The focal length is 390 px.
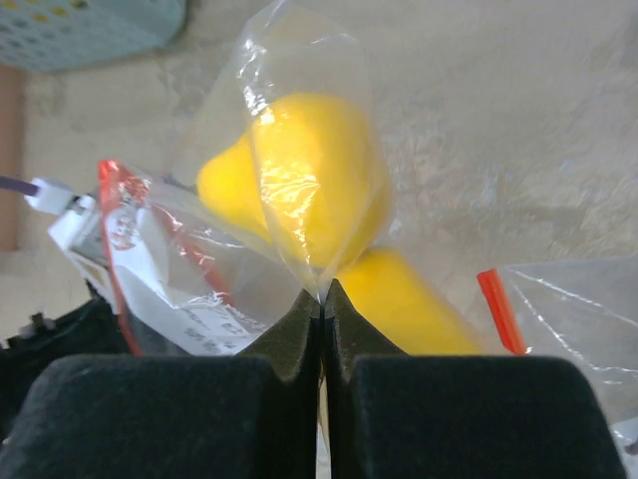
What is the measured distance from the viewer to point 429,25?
0.307 metres

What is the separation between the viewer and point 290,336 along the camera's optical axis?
9.0 centimetres

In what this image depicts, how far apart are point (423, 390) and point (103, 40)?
17.35 inches

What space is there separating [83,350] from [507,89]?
0.344 metres

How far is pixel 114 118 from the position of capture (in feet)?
1.368

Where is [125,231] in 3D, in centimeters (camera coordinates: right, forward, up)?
(-11.0, 21.3, 0.8)

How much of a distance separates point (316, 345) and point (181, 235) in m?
0.144

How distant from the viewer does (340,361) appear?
0.242ft

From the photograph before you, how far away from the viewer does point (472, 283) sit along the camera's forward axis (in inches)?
11.93

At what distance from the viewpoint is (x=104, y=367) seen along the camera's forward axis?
0.111 feet

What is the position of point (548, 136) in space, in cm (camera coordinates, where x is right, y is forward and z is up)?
(16.2, 28.2, 7.9)

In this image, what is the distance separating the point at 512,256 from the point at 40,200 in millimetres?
320

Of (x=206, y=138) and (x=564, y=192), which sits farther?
(x=206, y=138)

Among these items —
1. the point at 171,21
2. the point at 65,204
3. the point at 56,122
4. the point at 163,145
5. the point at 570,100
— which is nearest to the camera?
the point at 65,204

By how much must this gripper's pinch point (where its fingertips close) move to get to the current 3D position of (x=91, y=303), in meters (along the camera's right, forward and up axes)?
(-0.154, 0.107, -0.023)

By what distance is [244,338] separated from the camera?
20.0 cm

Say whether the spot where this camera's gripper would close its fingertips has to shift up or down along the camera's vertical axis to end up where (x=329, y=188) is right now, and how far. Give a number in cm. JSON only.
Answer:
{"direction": "up", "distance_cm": 3.7}

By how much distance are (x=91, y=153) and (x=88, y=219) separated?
0.856 ft

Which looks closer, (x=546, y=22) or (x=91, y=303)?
(x=91, y=303)

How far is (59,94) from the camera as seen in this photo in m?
0.443

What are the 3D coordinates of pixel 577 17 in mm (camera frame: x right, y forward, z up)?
(178, 274, 161)

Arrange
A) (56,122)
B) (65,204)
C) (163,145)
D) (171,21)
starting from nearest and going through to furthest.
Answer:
(65,204) → (171,21) → (163,145) → (56,122)

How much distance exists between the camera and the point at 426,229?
313mm

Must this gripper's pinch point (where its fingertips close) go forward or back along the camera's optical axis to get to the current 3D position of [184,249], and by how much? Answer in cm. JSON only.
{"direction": "forward", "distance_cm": 5.5}

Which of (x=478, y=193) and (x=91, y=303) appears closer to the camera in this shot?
(x=91, y=303)

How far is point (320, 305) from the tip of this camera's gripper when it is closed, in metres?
0.035

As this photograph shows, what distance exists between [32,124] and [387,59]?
423mm
